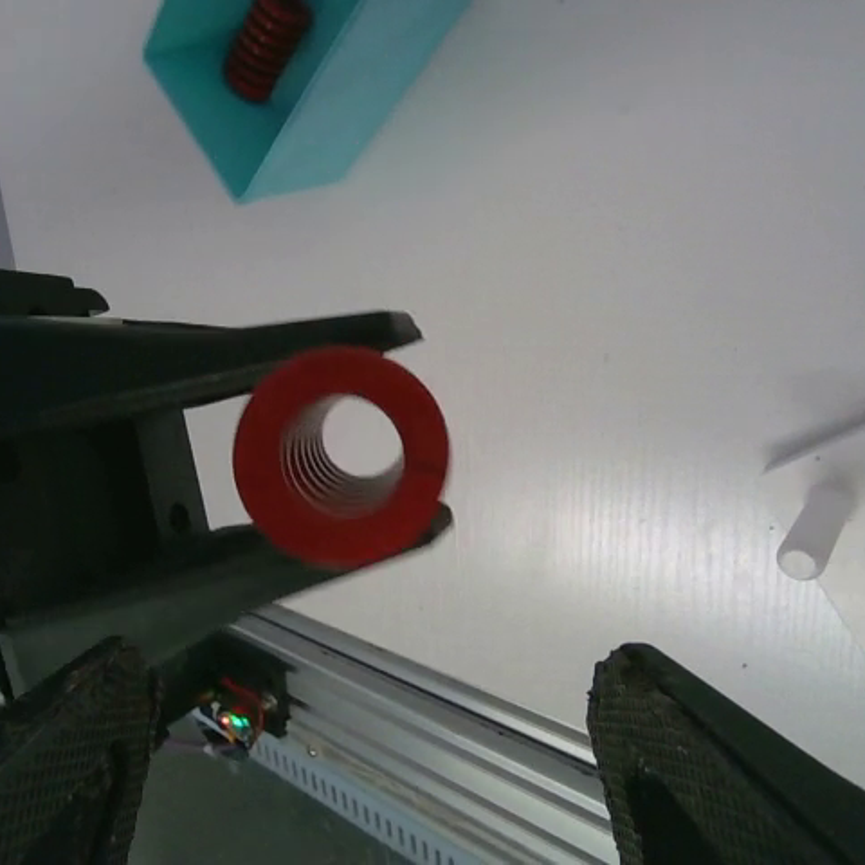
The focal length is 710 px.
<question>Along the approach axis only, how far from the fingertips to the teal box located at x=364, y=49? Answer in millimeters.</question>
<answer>270 mm</answer>
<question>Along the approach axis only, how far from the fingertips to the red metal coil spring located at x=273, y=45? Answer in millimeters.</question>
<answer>342 mm</answer>
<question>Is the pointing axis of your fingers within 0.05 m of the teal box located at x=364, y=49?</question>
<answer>No</answer>
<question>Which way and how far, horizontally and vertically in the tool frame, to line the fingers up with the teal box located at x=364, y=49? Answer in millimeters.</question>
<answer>Right by 1 mm, then up by 87 mm</answer>
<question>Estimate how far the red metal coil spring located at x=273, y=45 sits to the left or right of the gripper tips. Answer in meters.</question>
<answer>Left by 0.046 m</answer>
